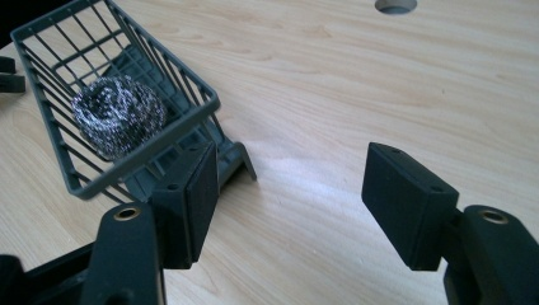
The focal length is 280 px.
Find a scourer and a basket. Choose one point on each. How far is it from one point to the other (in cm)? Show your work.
Scourer: pixel (117, 115), depth: about 19.4 cm
Basket: pixel (146, 155), depth: about 14.6 cm
Gap across the image: about 5.1 cm
Depth gap = 19.4 - 14.6 = 4.8 cm
Total distance = sqrt(gap across the image^2 + depth gap^2) = sqrt(5.1^2 + 4.8^2) = 7.0 cm
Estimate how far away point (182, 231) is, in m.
0.069
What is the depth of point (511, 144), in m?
0.219
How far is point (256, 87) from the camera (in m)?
0.306
